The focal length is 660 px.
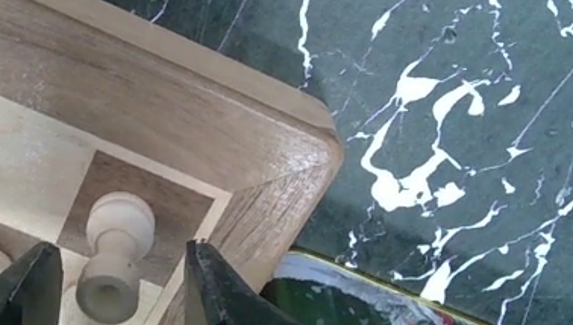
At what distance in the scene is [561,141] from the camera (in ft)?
0.617

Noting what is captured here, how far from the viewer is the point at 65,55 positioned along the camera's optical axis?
0.450 ft

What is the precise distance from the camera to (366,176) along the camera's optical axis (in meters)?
0.187

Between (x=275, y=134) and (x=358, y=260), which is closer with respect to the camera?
(x=275, y=134)

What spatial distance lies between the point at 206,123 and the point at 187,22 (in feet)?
0.098

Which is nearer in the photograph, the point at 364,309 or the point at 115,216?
the point at 115,216

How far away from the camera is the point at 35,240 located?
0.158 metres

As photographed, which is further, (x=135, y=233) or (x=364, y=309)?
(x=364, y=309)

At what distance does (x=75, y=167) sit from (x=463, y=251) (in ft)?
0.376

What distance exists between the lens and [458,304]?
211mm

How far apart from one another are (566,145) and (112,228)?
0.120 m

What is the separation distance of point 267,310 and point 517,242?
12.1cm

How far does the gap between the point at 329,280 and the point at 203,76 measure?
75 millimetres

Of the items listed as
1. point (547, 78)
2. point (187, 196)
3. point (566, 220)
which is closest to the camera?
point (187, 196)

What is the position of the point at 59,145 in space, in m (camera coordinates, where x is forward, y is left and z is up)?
(0.147, 0.053, 0.004)

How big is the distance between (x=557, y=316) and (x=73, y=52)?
164mm

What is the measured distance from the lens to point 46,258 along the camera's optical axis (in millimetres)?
130

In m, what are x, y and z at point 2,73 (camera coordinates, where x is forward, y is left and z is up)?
(0.137, 0.063, 0.020)

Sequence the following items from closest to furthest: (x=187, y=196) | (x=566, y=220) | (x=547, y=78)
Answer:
(x=187, y=196)
(x=547, y=78)
(x=566, y=220)

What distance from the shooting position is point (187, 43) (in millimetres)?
159

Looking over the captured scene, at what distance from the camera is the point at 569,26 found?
0.569ft

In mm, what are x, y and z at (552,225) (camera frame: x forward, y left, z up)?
(200, -72, -18)

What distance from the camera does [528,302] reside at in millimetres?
213
